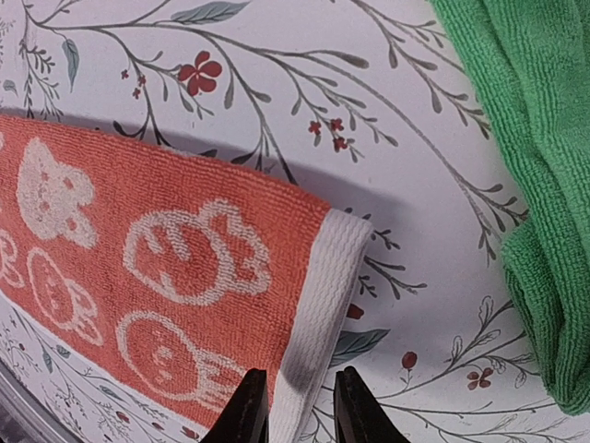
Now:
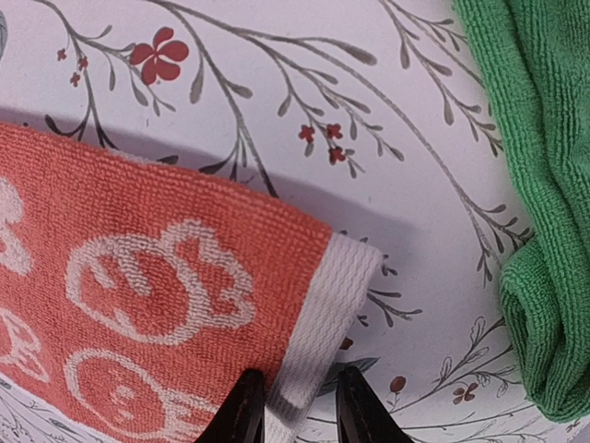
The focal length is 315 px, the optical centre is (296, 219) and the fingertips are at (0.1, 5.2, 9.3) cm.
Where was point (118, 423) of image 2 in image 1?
[158, 383]
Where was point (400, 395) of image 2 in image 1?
[412, 372]
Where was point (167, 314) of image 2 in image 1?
[200, 277]
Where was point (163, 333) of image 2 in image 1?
[196, 294]
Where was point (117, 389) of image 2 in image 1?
[158, 350]
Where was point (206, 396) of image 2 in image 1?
[231, 356]
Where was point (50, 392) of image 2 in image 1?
[102, 355]
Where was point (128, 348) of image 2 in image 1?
[169, 309]
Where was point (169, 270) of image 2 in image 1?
[204, 240]
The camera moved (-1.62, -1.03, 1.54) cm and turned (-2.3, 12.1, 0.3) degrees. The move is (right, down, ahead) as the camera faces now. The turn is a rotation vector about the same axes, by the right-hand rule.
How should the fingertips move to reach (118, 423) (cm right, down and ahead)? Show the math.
Same point in image 1: (158, 383)
Lens distortion: too large to triangulate
Estimated depth ~ 9.7 cm
Right of the camera ~ -7.4 cm
Down from the camera ~ 8.4 cm
Offset = (right, down, depth) - fingertips = (-7.4, 8.4, 9.7) - (0.1, 5.2, 9.3) = (-7.5, 3.2, 0.4) cm
Between the fingers? no
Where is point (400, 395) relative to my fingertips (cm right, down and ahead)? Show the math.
Same point in image 1: (412, 372)
Lens distortion: large, but it has little effect on this depth
Without the rotation = (412, 372) rotated by (2.3, -12.1, -0.3) degrees = (340, 349)
Disparity in x = 340 - 400 = -60 px
Pixels from centre = 340 - 296 = 44 px
Depth = (focal length * move right - pixels from centre * move ahead) / disparity = (315 * (-1.62) - 44 * 1.54) / (-60) = (-510.3 - 67.76) / (-60) = -578.06 / (-60) = 9.6 cm
Right of the camera ~ 3.7 cm
Down from the camera ~ 6.3 cm
Offset = (right, down, depth) - fingertips = (3.7, 6.3, 9.6) - (0.1, 5.2, 9.3) = (3.6, 1.1, 0.3) cm
Between the fingers? maybe
